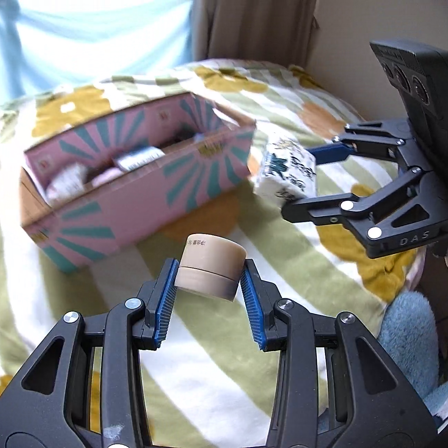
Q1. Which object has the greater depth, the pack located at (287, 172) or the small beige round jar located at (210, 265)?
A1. The pack.

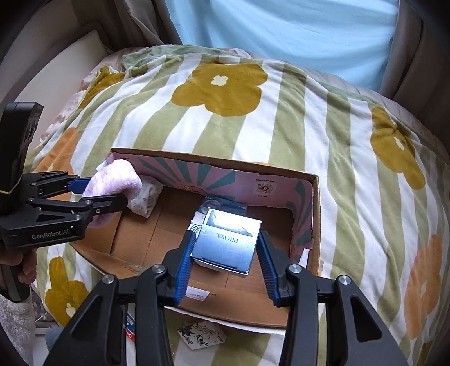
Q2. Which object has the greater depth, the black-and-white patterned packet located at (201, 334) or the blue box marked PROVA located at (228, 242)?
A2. The black-and-white patterned packet.

